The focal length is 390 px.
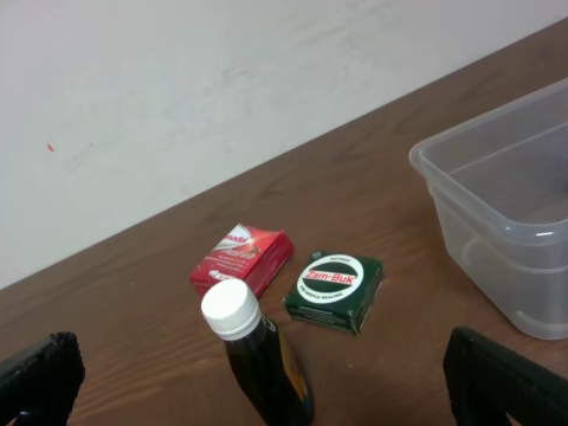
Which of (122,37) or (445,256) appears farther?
(122,37)

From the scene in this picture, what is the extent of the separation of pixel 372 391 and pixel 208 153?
0.451 m

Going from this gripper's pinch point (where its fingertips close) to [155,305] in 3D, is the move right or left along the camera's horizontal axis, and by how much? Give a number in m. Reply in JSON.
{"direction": "left", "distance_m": 0.138}

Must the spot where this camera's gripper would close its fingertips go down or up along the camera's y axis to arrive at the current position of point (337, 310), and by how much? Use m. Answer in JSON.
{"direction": "down", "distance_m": 0.041}

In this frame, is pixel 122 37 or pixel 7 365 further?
pixel 122 37

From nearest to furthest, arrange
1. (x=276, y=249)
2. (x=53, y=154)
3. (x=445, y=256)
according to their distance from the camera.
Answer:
(x=445, y=256) → (x=276, y=249) → (x=53, y=154)

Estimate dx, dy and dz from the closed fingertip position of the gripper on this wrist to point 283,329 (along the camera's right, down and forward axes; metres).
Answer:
(0.008, 0.067, 0.239)

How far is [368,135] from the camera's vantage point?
1.900ft

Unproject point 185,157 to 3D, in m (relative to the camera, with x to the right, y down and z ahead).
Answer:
(-0.160, -0.089, 0.610)

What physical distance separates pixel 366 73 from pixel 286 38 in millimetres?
140

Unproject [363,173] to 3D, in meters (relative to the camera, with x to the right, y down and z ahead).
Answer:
(0.100, -0.050, 0.497)

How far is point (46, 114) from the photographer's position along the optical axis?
535mm

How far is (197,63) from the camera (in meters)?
0.554

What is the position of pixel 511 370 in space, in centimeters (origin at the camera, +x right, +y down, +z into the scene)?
(4.2, 3.0, 7.5)

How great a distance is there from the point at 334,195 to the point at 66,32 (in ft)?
1.389

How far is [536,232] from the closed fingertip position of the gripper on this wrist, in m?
0.177

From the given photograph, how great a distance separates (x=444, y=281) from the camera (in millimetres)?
317

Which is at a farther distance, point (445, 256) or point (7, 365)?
point (445, 256)

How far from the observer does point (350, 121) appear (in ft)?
2.117

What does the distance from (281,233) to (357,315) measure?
4.97 inches

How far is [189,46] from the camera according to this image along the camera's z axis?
21.32 inches

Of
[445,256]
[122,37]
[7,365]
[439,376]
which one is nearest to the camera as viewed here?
[7,365]

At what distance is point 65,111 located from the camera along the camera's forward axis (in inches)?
21.28

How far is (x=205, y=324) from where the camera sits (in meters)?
0.374

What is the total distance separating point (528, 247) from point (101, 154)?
1.845 ft

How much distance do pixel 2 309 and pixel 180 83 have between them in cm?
44.9

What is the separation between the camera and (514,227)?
210 mm
